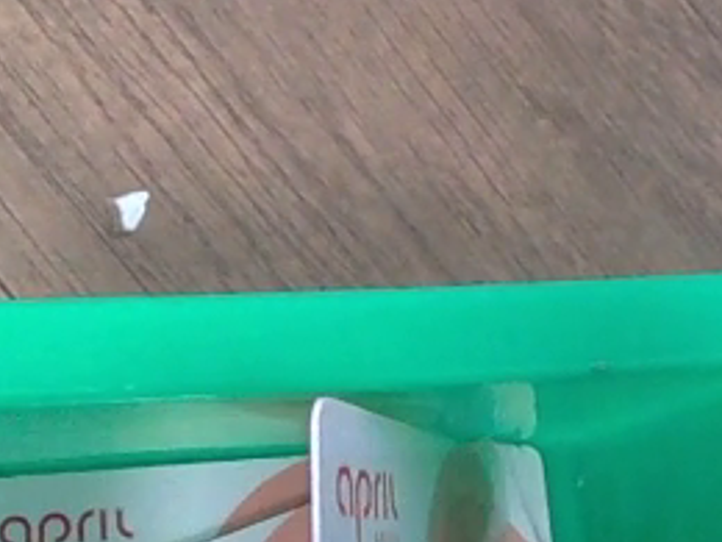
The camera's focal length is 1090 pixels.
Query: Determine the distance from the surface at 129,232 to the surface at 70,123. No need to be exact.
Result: Approx. 2cm.
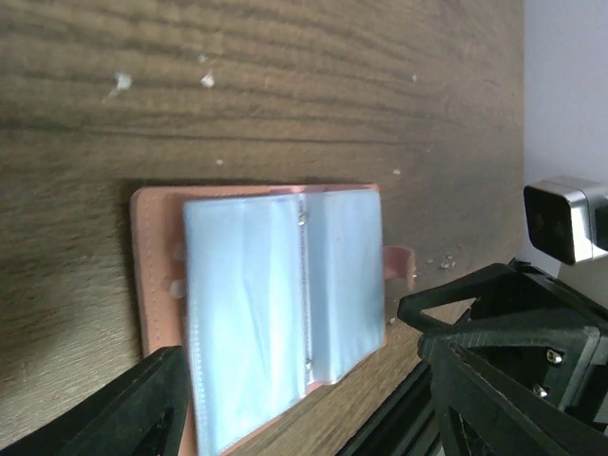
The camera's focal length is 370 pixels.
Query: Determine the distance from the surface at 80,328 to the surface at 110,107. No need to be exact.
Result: Approx. 7cm.
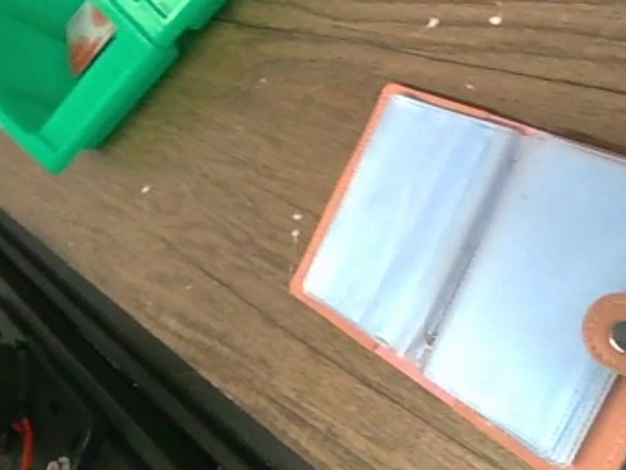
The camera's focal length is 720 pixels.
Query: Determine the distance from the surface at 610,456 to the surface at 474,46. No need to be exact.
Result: Approx. 17cm.
